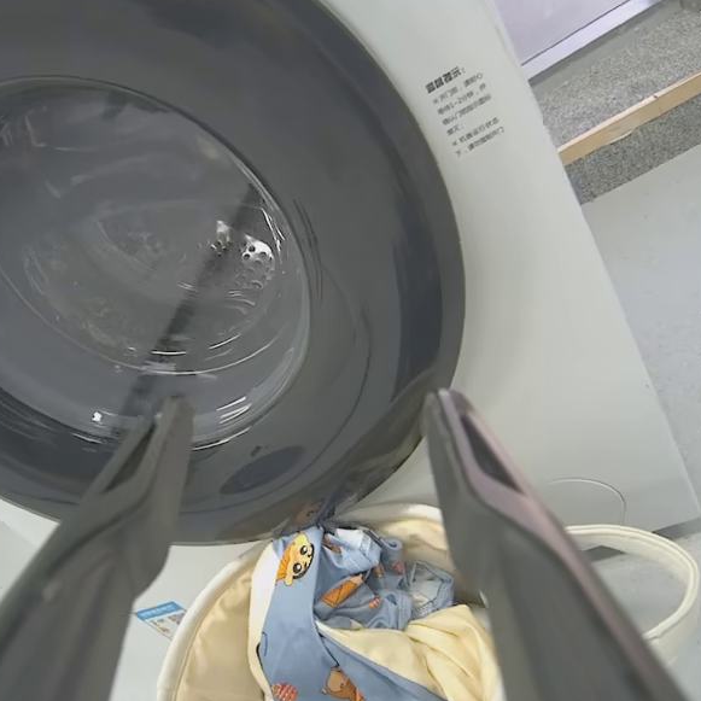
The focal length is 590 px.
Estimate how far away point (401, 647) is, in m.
0.418
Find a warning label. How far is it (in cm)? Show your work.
Location: (459, 91)
Endpoints: (449, 70), (481, 145)
Apparent size = sqrt((481 - 449)^2 + (145 - 70)^2) = 82 px
Real size ≈ 4.8 cm
Depth = focal length * real size / apparent size = 590 * 4.8 / 82 = 34.5 cm
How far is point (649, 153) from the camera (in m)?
1.020
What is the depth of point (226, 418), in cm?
50.3
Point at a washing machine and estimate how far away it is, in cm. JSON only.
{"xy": [62, 157], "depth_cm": 40.7}
